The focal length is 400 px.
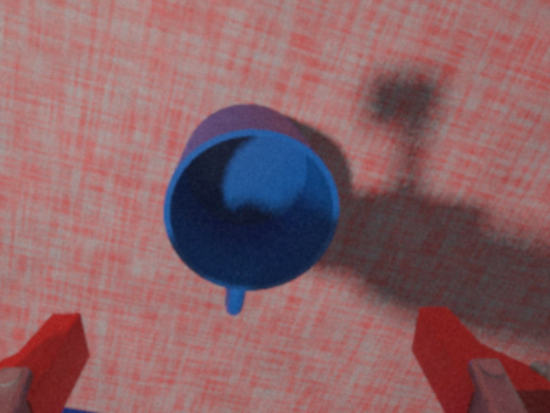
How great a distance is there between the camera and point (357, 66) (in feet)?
0.83

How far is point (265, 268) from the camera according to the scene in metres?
0.23

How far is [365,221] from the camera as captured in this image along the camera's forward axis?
296mm

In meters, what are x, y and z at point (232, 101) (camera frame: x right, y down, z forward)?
(-0.028, -0.068, 0.253)

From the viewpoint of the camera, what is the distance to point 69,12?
22.4 centimetres

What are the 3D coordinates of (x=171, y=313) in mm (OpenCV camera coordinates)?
(-82, 84, 310)

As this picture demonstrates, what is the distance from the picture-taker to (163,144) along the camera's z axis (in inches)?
10.18

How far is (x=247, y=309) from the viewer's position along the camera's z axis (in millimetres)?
315

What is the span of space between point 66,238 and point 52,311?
0.07 meters

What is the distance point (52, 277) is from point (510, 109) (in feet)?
1.13

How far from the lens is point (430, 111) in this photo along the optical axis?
269mm

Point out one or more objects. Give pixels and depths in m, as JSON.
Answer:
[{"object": "mug", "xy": [249, 202], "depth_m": 0.276}]

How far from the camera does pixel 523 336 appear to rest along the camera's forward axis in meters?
0.35
